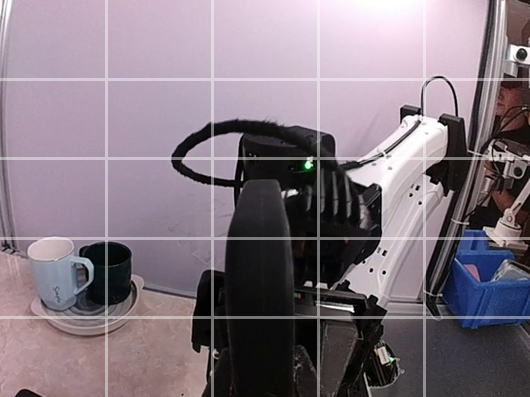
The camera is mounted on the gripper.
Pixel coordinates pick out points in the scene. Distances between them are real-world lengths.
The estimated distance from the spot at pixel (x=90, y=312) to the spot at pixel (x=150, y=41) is 0.496 m.
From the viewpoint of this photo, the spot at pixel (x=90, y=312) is 0.501 m away.
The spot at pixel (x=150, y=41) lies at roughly 0.545 m from the camera.
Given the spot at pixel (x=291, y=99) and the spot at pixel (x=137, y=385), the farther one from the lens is the spot at pixel (x=291, y=99).
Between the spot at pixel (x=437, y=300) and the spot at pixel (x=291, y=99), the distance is 0.545 m.
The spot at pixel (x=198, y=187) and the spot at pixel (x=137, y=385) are 0.371 m apart.
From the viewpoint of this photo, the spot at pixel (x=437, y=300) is 0.672 m away.
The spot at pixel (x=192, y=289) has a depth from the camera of 0.700 m.
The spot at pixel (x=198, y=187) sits 0.631 m from the camera.
